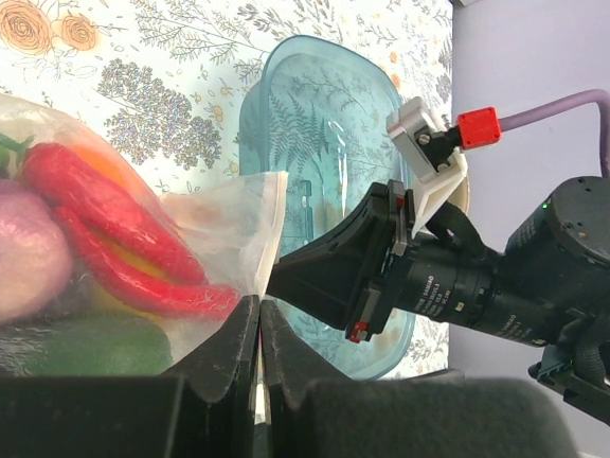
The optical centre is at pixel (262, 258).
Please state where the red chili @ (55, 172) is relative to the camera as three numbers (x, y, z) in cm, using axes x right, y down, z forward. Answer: (-11.4, -4.7, 22.6)
